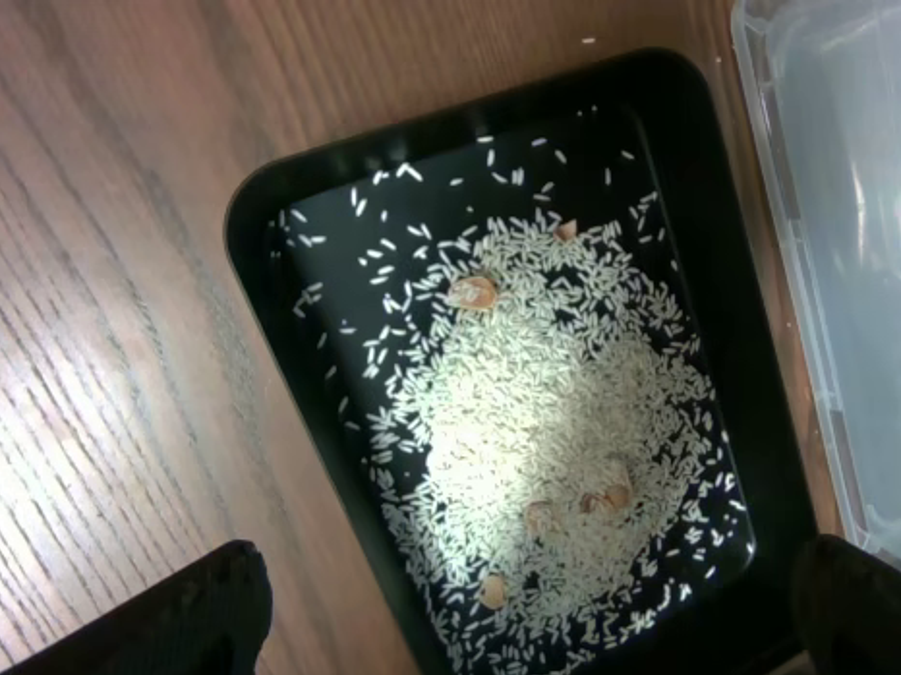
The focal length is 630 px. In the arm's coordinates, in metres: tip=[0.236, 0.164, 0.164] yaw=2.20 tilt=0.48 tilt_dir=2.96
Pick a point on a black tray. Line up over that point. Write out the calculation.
Black tray: pixel (712, 645)
Going straight down, the gripper lands at: (377, 378)
Gap right in the image: about 0.163 m
Gap up in the image: about -0.146 m
Image right, in the arm's axes = (cos(yaw), sin(yaw)) = (cos(2.20), sin(2.20)) = (-0.589, 0.808)
Image up, in the arm's axes = (-sin(yaw), cos(yaw)) = (-0.808, -0.589)
Move = gap right * image right + gap up * image up = 0.163 * (-0.589, 0.808) + (-0.146) * (-0.808, -0.589) = (0.022, 0.218) m
New position = tip + move = (0.236, 0.164) + (0.022, 0.218) = (0.258, 0.382) m
Length of the move = sqrt(0.022^2 + 0.218^2) = 0.219 m
Already lined up (within 0.02 m)? 0.219 >= 0.02, so no
